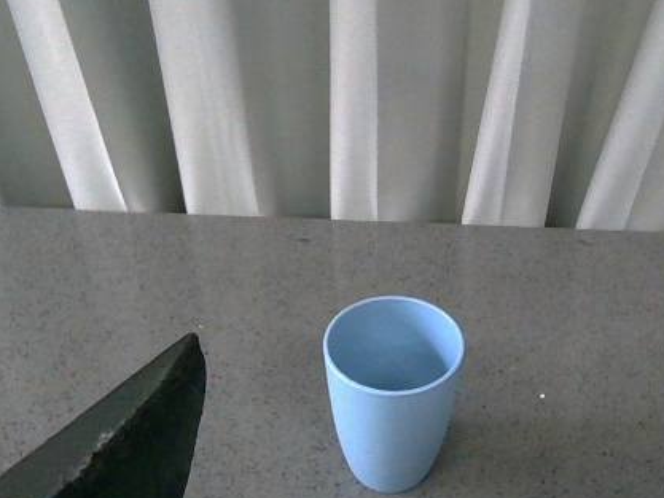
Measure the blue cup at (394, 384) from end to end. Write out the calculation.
Real size ≈ 11.9 cm
Opposite edges: (394, 296), (394, 492)
Size in the image = 492 - 296 = 196 px
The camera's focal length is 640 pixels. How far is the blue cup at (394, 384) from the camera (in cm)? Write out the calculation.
Distance = focal length * real size / size in the image = 640 * 11.9 / 196 = 38.9 cm
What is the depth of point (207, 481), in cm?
39.7
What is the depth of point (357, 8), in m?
0.529
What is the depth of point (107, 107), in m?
0.598
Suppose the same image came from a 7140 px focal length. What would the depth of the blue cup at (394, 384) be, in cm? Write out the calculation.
Distance = focal length * real size / size in the image = 7140 * 11.9 / 196 = 433.5 cm
